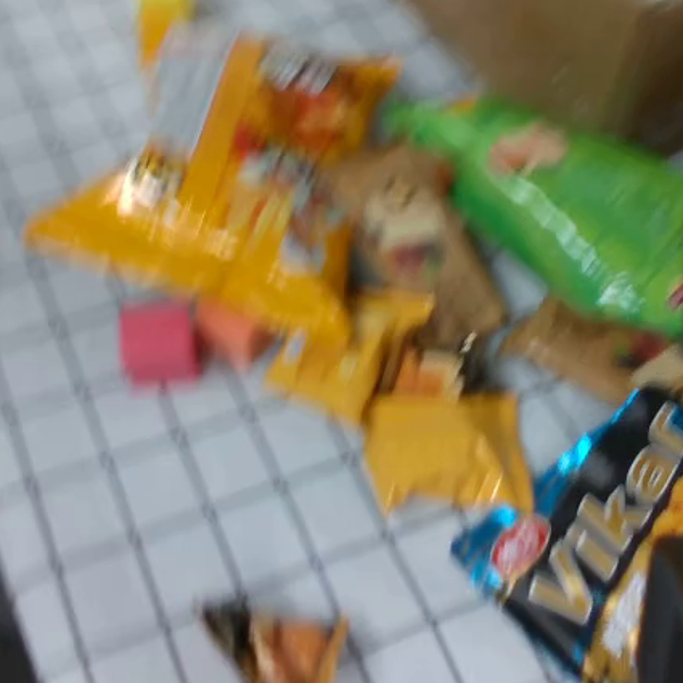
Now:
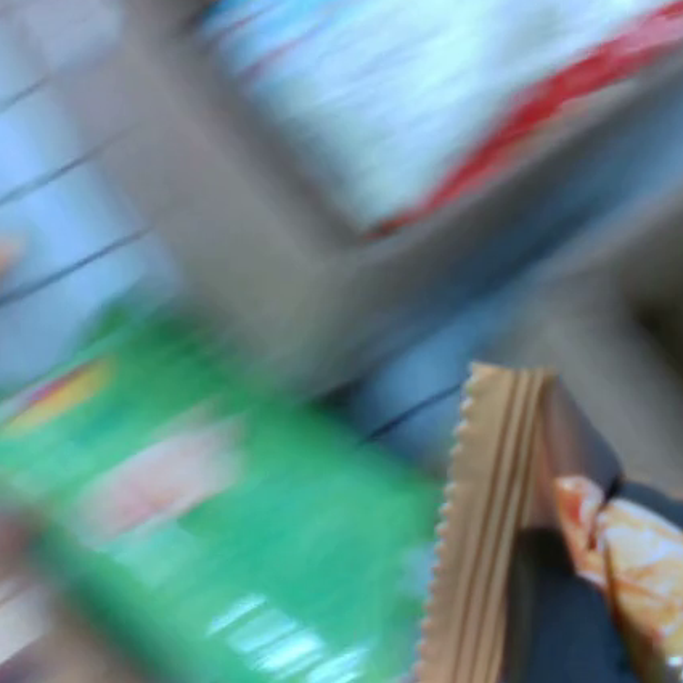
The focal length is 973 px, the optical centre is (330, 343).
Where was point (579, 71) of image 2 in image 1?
out of view
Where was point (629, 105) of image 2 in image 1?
out of view
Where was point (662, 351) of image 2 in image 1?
out of view
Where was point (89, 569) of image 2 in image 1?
[481, 184]
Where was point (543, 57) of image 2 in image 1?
out of view
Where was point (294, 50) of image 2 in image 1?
out of view
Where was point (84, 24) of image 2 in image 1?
out of view
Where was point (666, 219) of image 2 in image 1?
out of view
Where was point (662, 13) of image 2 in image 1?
out of view
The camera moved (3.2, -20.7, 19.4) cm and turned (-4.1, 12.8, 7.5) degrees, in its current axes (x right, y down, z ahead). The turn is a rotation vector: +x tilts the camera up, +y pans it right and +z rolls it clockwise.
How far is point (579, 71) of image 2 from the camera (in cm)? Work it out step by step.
Match in image 1: out of view, so can't triangulate
Depth by eye ≈ 39.1 cm
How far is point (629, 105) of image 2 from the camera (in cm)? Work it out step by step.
Match in image 1: out of view, so can't triangulate
Depth by eye ≈ 35.9 cm
